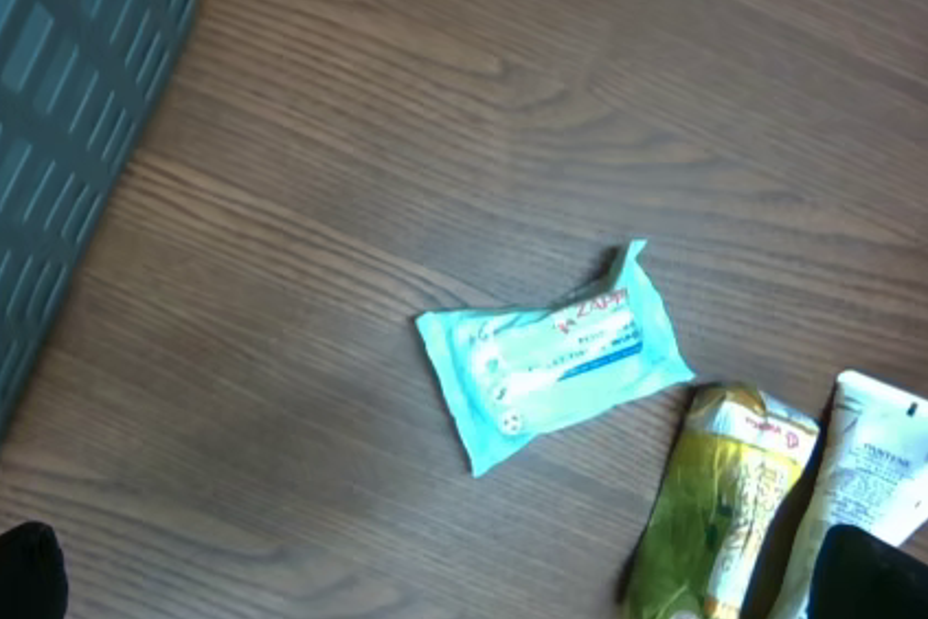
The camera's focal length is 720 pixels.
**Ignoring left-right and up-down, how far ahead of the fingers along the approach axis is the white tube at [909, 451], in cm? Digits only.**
22.0

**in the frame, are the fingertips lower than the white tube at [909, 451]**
yes

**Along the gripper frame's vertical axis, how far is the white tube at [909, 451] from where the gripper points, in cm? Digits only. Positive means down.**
14.7

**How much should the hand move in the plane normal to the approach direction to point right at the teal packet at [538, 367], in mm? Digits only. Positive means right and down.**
55, 106

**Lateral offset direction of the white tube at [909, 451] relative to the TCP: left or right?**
right

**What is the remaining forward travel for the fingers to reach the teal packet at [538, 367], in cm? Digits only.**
23.2

